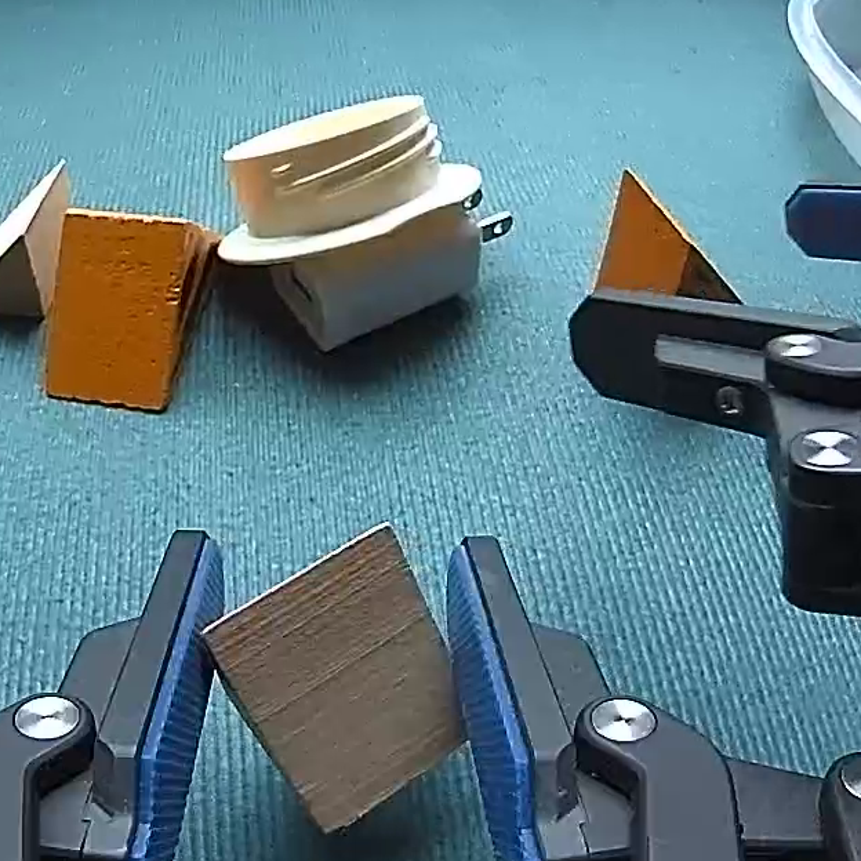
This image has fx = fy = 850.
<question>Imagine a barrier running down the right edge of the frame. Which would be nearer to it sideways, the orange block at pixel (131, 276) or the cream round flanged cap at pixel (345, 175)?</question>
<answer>The cream round flanged cap</answer>
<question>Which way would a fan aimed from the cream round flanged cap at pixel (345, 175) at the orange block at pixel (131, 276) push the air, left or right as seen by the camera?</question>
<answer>Left</answer>
